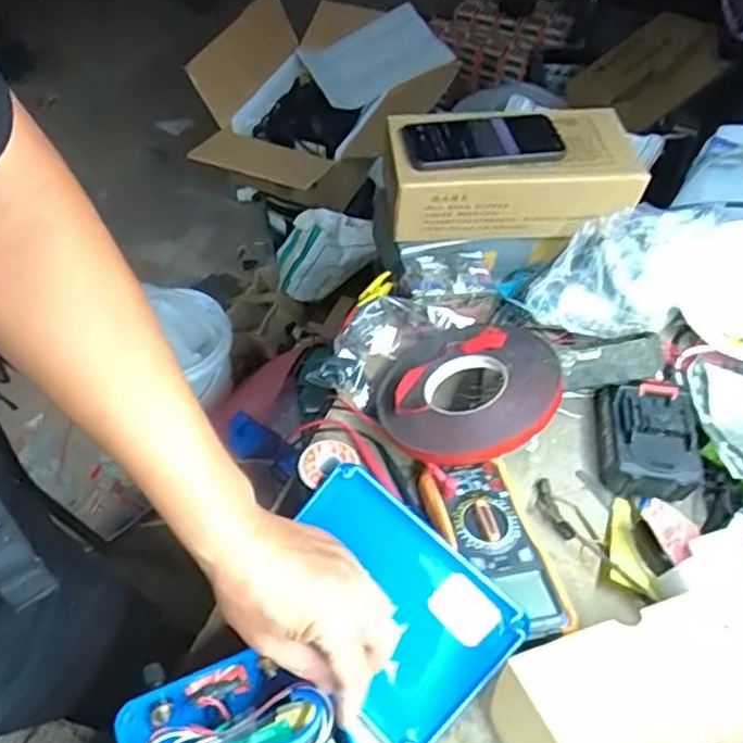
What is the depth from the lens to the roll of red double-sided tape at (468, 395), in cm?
60.2
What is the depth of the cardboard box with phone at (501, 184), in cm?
70.4
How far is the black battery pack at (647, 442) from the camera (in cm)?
60.4
